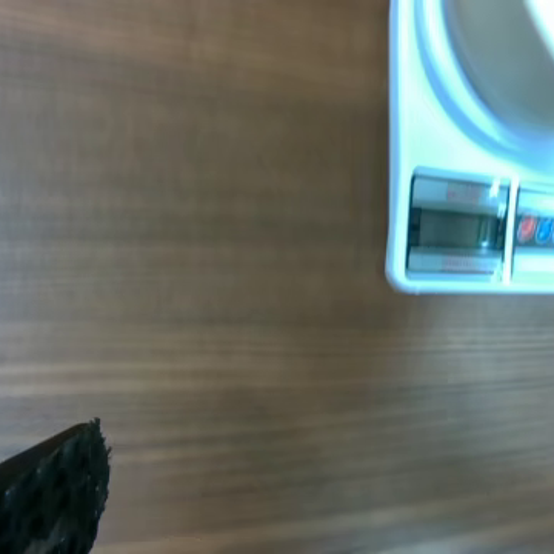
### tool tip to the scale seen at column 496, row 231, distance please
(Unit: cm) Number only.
21.6

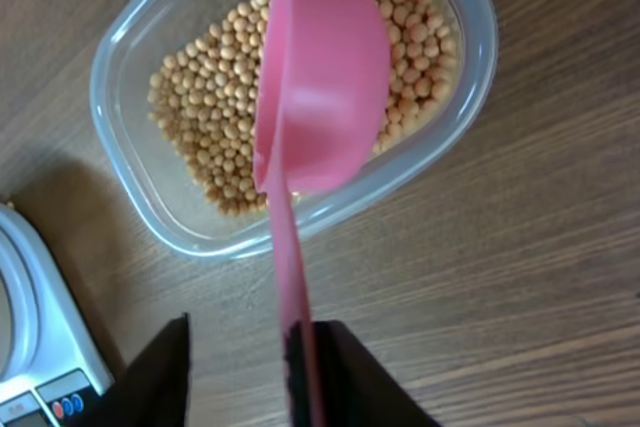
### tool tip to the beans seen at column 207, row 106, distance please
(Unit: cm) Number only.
15.2

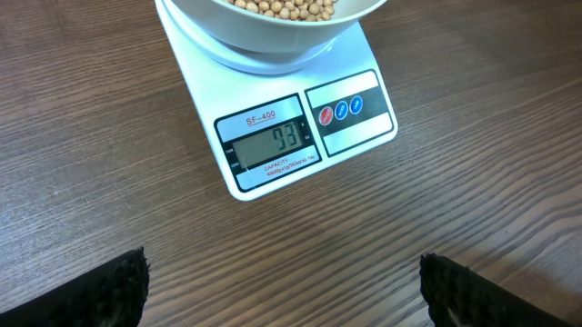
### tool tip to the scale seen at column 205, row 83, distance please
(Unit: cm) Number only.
15.4

